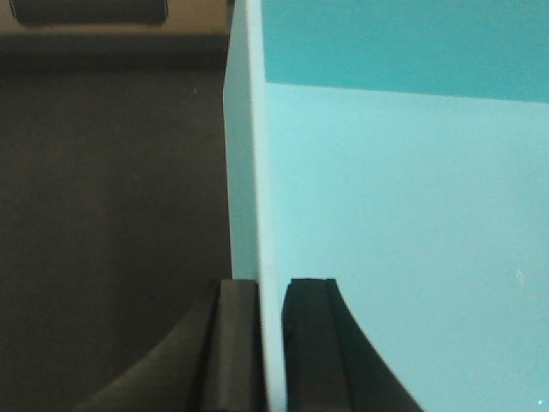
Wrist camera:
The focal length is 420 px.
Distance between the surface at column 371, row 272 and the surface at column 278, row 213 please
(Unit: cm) I get 5.8 cm.
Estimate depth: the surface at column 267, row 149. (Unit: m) Roughly 0.120 m.
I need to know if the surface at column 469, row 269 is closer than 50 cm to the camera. Yes.
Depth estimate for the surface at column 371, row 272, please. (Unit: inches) It's 8.8 in away.
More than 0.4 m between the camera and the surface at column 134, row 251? Yes.
